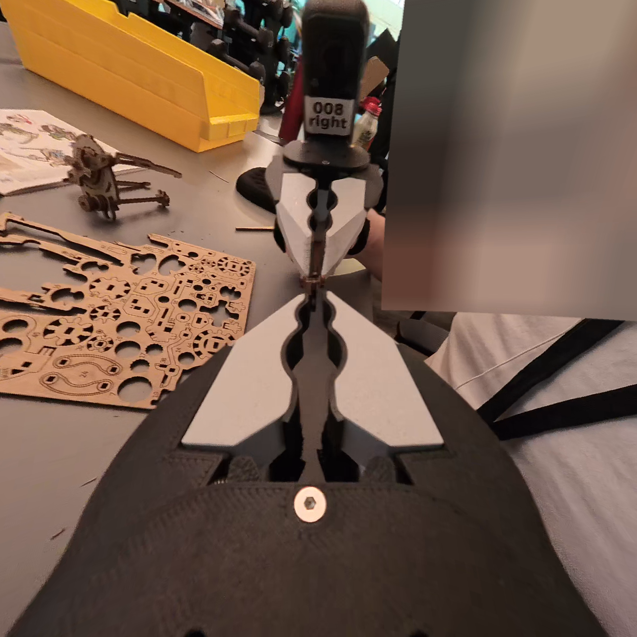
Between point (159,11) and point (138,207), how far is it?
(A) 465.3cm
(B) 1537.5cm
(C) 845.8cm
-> A
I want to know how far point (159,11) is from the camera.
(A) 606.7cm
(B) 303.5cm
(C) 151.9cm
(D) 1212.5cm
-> B
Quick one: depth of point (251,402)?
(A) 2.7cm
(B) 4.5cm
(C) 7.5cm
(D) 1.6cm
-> C
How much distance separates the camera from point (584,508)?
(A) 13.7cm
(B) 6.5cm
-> A
